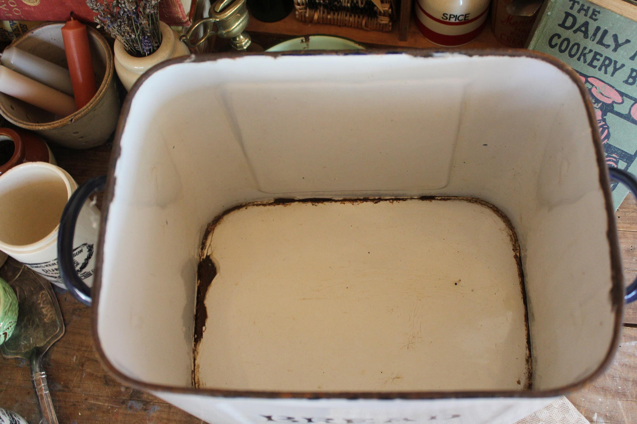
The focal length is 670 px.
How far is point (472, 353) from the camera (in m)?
0.584
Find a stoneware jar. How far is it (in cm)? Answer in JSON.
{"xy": [145, 63], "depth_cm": 56.8}
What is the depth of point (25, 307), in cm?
61.9
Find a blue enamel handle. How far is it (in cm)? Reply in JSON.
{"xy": [68, 238], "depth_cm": 45.2}
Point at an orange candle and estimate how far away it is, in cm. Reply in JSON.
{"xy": [79, 61], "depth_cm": 59.7}
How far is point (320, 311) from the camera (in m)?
0.611
